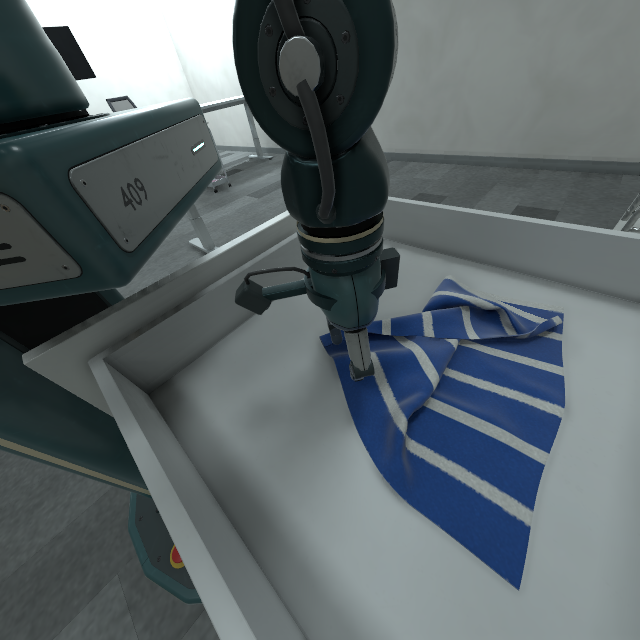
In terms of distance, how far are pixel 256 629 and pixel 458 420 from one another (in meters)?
0.207

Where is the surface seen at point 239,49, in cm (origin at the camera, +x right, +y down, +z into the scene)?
(-3.1, -10.4, 9.6)

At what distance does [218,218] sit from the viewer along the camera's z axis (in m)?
2.394

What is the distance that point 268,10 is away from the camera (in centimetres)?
8.6

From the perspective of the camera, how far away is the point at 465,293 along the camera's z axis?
0.347m

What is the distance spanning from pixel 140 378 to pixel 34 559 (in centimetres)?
96.2

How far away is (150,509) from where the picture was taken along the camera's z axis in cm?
55.2

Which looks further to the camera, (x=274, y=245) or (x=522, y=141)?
(x=522, y=141)

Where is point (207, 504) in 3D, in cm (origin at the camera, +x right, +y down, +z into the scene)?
(-8.8, 14.4, 19.4)

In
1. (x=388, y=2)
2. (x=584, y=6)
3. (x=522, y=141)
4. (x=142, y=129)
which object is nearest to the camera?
(x=388, y=2)

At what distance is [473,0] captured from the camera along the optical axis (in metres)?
1.857

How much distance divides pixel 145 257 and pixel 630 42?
299.3 cm

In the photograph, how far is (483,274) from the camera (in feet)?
1.253

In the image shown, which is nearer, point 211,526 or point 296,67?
point 296,67

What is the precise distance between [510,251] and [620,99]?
2.616 m

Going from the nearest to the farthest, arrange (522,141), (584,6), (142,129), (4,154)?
1. (4,154)
2. (142,129)
3. (584,6)
4. (522,141)

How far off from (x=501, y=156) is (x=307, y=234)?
304.0 centimetres

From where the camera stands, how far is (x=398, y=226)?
1.508 ft

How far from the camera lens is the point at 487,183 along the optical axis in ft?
6.884

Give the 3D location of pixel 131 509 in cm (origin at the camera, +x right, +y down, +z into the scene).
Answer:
(-42.0, 42.3, 55.8)

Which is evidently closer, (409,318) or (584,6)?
(409,318)

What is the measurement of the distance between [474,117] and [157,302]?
3.076 m

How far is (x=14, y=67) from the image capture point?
142mm
